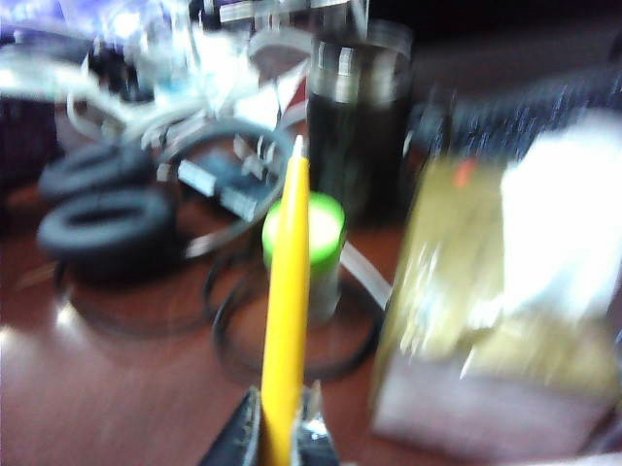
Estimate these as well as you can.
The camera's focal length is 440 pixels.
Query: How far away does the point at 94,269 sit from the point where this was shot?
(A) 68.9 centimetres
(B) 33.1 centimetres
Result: B
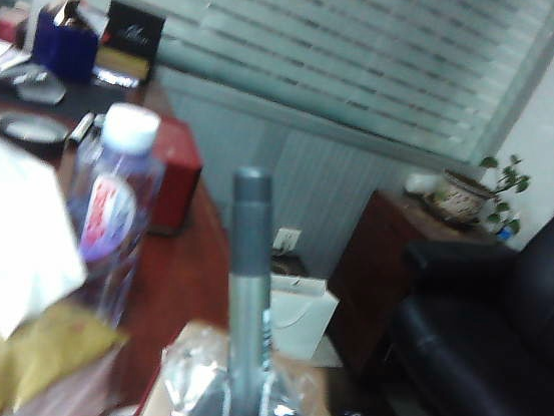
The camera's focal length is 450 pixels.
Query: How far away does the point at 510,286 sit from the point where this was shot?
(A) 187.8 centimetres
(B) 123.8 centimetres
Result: B
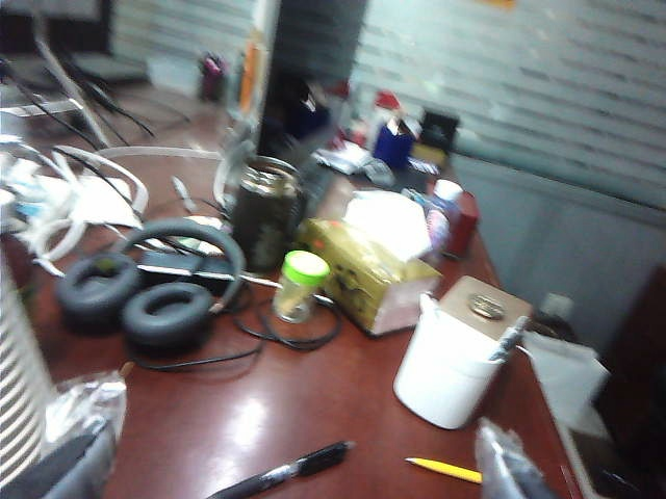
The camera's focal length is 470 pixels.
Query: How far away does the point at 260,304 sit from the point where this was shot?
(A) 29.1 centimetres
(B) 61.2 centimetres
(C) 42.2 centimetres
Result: B
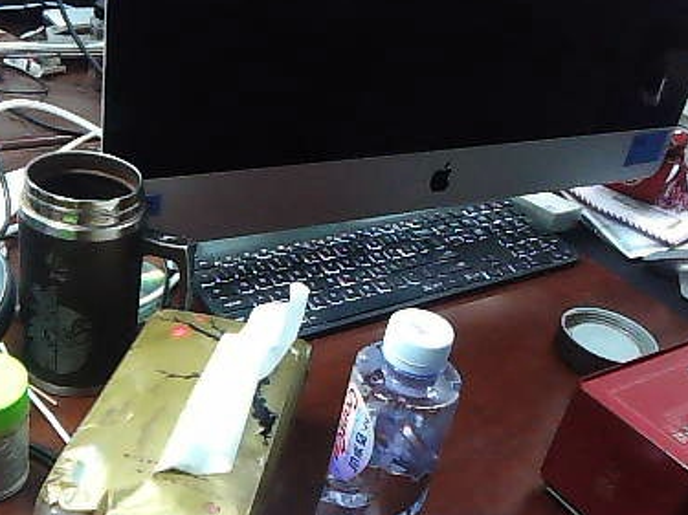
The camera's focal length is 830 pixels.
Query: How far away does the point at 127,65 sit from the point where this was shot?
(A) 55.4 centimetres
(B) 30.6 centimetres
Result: A
